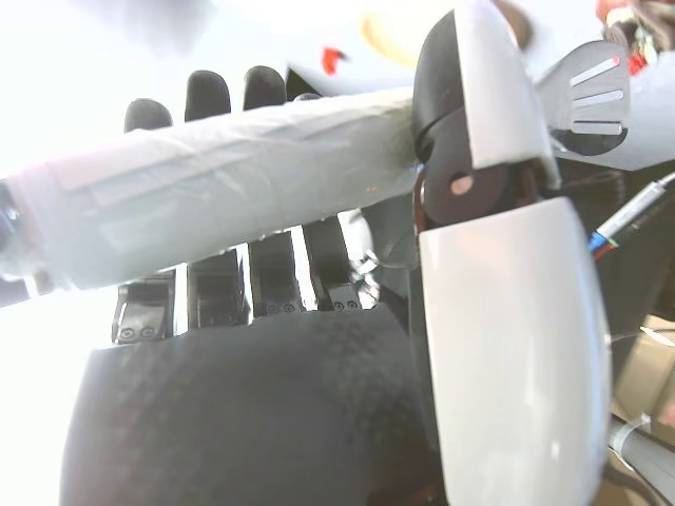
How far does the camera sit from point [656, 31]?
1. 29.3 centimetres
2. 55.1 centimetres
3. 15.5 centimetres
3
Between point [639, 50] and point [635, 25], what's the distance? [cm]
1.4 centimetres.
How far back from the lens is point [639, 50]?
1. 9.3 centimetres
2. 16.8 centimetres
2
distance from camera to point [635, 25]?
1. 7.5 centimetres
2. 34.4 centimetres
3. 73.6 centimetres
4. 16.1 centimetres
4
